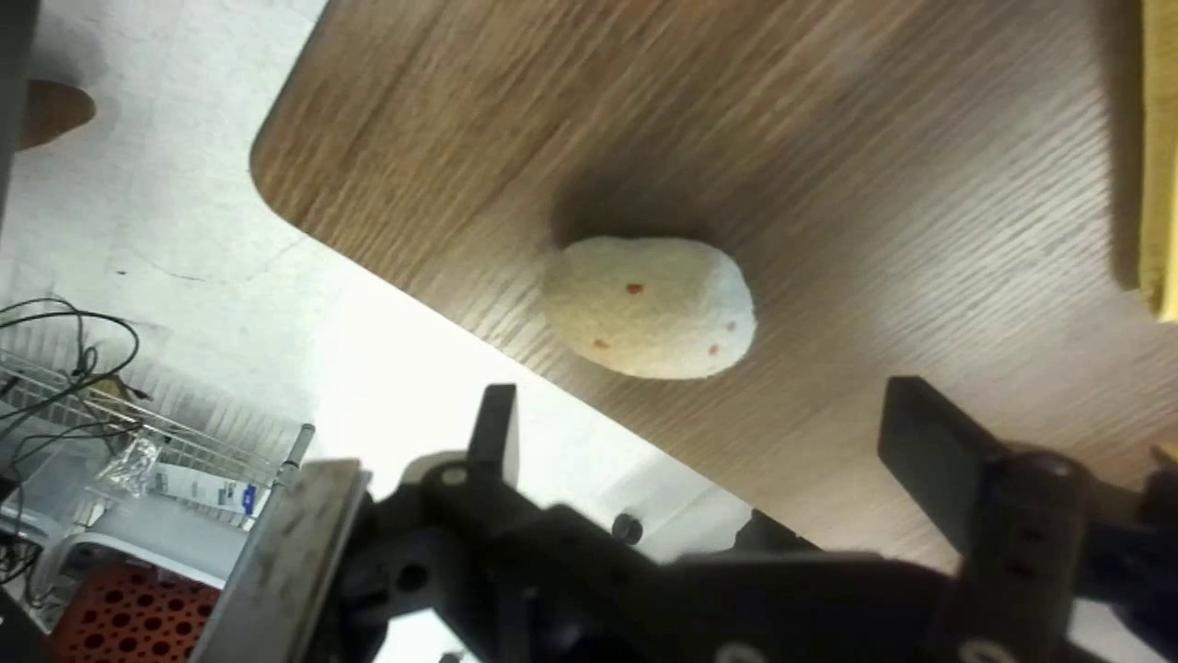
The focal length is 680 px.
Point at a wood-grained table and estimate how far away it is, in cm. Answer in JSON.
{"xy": [875, 139], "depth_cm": 17.3}
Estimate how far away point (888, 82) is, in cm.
16.5
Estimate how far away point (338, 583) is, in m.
0.09
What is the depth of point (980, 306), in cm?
20.3
